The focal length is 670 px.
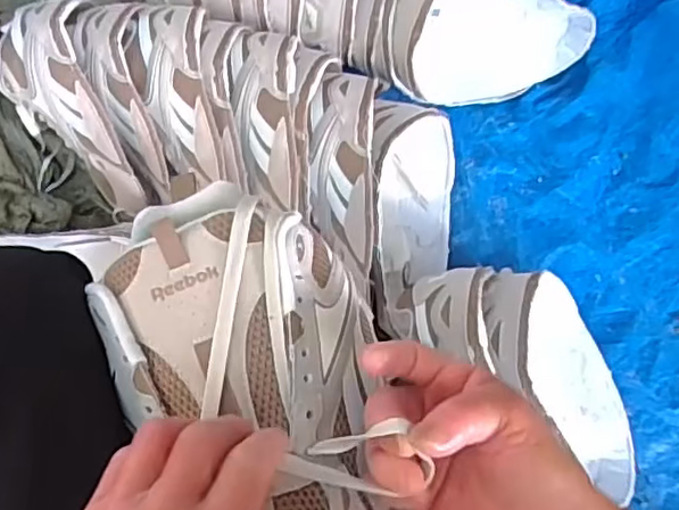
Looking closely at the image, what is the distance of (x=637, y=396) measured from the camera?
2.435 ft

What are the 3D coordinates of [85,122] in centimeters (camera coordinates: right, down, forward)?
(-24.1, -12.6, 61.3)

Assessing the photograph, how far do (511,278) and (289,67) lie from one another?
0.948 feet

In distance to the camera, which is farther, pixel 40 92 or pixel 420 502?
pixel 40 92

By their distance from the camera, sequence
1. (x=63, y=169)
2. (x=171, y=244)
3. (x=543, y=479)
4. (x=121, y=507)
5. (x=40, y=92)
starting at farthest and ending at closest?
(x=63, y=169), (x=40, y=92), (x=171, y=244), (x=543, y=479), (x=121, y=507)

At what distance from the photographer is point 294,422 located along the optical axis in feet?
1.020

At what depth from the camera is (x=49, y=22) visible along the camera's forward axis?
23.25 inches

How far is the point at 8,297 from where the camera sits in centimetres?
28.2

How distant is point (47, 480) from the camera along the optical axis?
0.285m

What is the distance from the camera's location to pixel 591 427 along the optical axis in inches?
28.27

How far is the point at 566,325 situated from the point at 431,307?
17.3 centimetres

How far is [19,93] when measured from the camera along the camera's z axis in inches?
24.62

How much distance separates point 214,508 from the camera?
0.233m

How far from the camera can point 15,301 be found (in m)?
0.284

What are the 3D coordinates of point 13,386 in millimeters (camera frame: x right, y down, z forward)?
(-141, 57, 280)

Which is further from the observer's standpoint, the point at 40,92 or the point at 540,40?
the point at 540,40

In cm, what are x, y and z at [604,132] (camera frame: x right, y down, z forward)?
(31.7, -14.8, 84.3)

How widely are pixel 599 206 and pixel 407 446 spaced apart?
2.016 feet

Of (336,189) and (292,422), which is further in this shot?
(336,189)

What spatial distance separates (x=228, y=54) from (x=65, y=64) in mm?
151

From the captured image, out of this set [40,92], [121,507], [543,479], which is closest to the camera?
[121,507]

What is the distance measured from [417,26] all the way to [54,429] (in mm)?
542

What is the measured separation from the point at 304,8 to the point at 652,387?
54.4 cm
